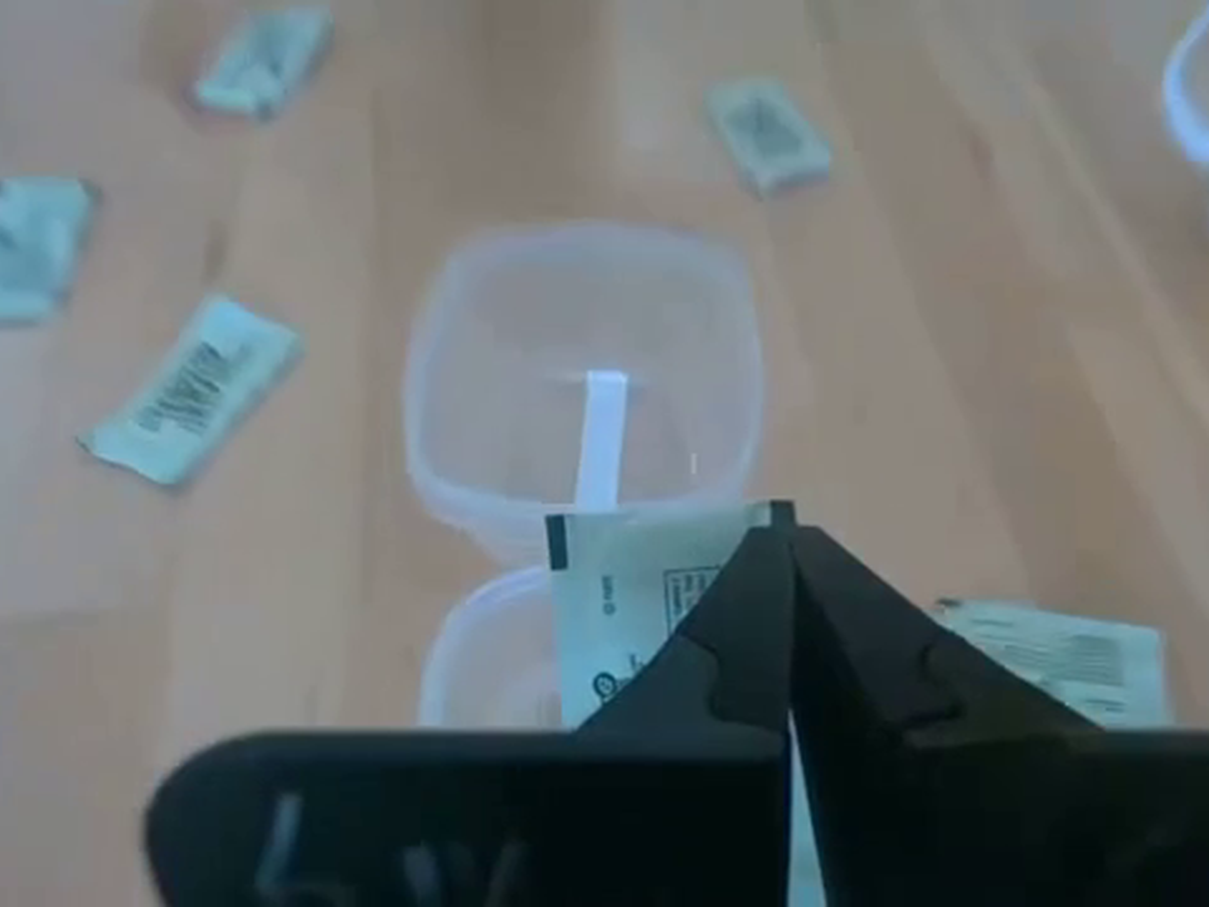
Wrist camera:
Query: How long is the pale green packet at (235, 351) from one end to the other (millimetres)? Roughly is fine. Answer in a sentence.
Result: The object referred to as the pale green packet at (235, 351) is roughly 62 millimetres long.
